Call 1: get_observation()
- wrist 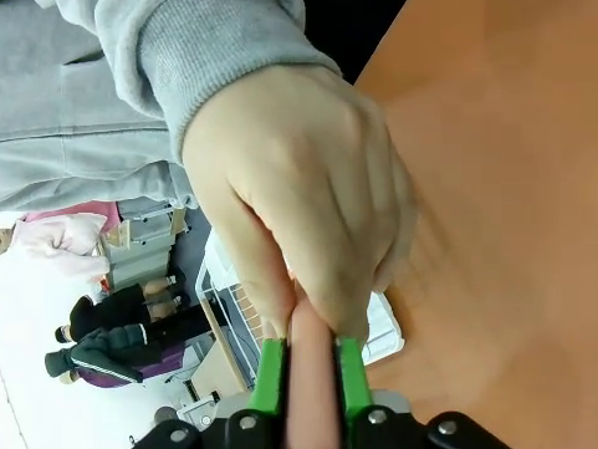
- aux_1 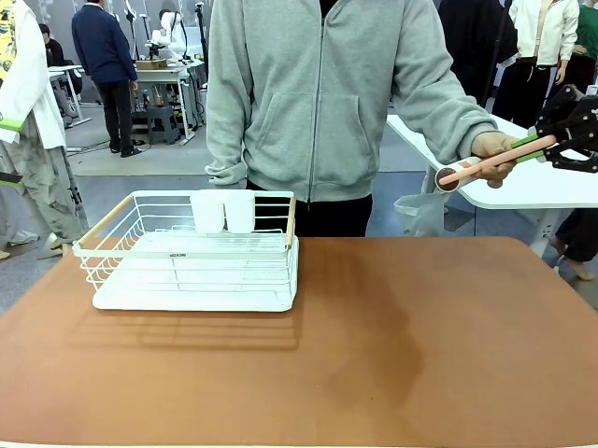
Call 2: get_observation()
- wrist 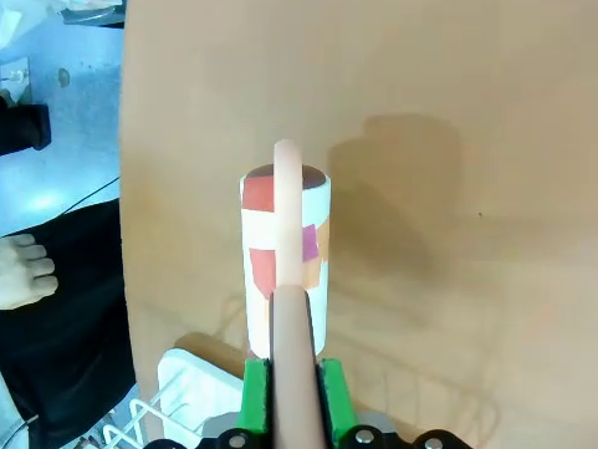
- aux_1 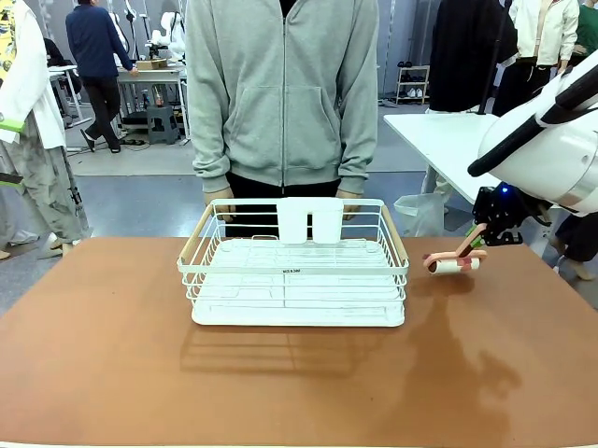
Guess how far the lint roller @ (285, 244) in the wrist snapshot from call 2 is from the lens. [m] 0.18 meters
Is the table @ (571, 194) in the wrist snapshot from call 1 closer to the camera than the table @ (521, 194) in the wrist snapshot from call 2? no
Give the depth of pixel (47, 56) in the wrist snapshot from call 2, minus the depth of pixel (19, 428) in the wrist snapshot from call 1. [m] -2.90 meters
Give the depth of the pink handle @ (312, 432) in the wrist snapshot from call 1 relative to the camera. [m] 0.12 meters
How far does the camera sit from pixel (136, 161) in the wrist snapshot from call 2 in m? 0.35 meters
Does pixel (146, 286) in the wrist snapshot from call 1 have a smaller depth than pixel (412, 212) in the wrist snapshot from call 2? no
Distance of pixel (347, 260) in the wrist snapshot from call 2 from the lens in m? 0.29 meters
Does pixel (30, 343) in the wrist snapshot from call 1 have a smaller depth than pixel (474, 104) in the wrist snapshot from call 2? no
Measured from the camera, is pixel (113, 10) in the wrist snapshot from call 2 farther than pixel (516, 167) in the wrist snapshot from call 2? yes
